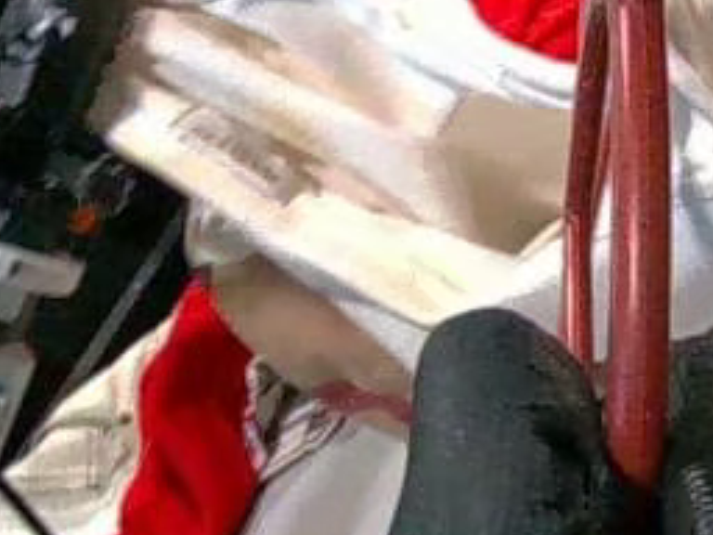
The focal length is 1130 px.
1. Estimate the distance from the camera to pixel (104, 45). Use centimeters.
36.1 centimeters
2. Estimate the distance from the camera to pixel (15, 215). Use centimeters.
36.5 centimeters
3. Estimate the distance from the camera to pixel (530, 391). Use centimeters.
7.4 centimeters
4. Estimate the distance from the camera to pixel (171, 358). Use centimeters.
63.6 centimeters
5. Estimate the distance from the camera to pixel (396, 307). Use centimeters.
32.1 centimeters
